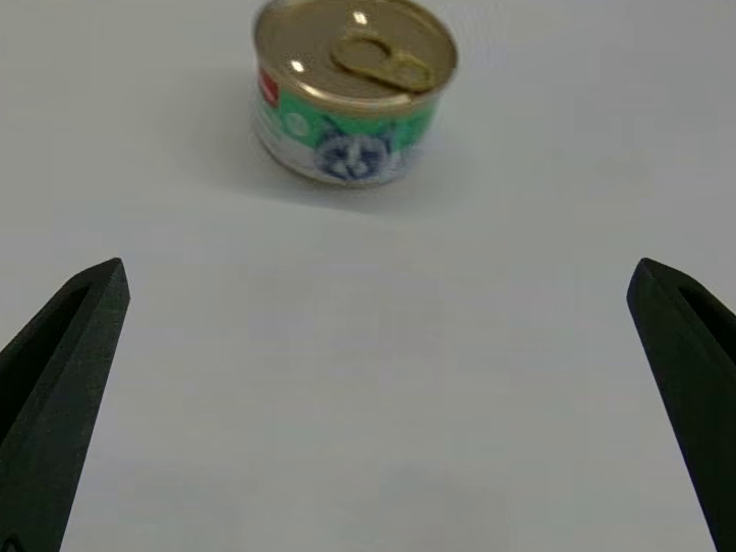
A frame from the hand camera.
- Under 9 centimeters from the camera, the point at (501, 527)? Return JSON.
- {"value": false}
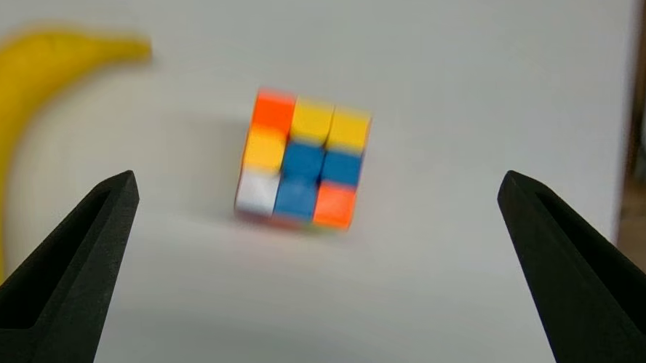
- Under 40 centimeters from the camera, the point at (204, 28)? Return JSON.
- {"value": true}
